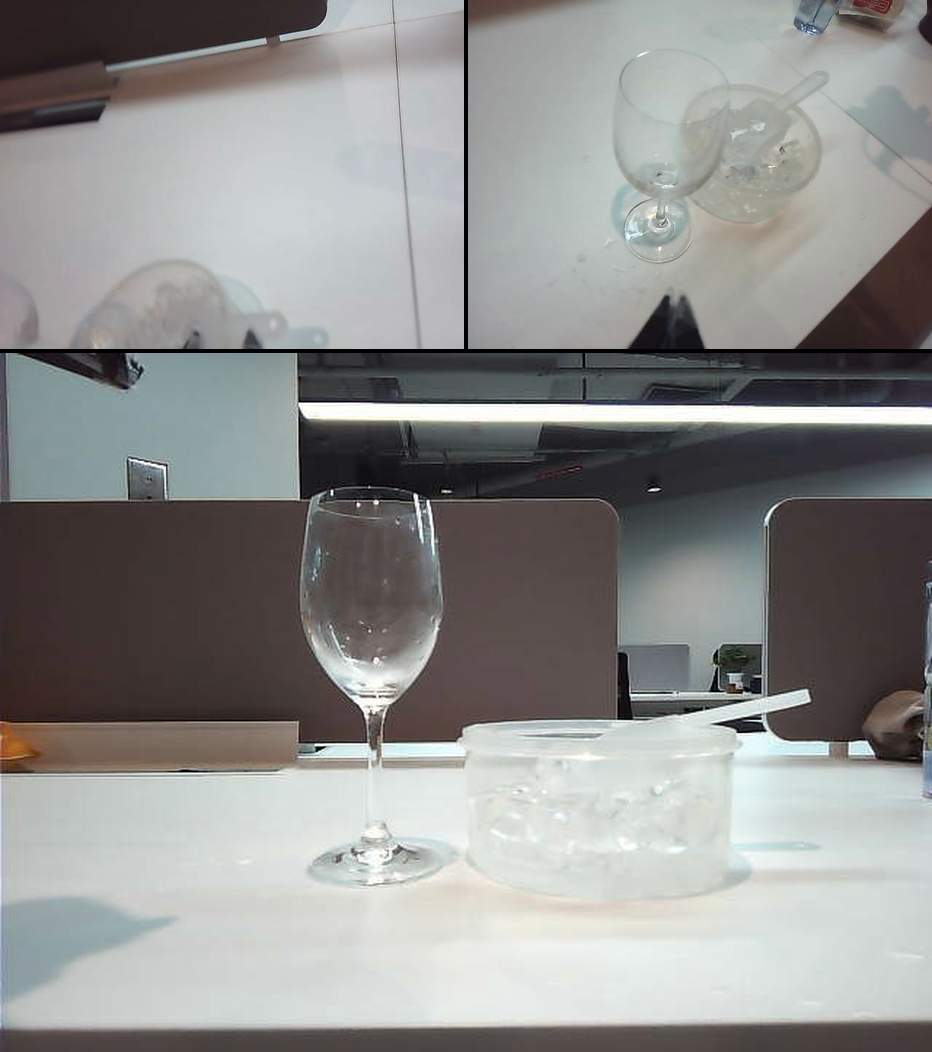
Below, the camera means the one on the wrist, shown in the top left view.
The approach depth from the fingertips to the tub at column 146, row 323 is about 204 mm.
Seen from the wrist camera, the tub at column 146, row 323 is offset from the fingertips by 115 mm left.
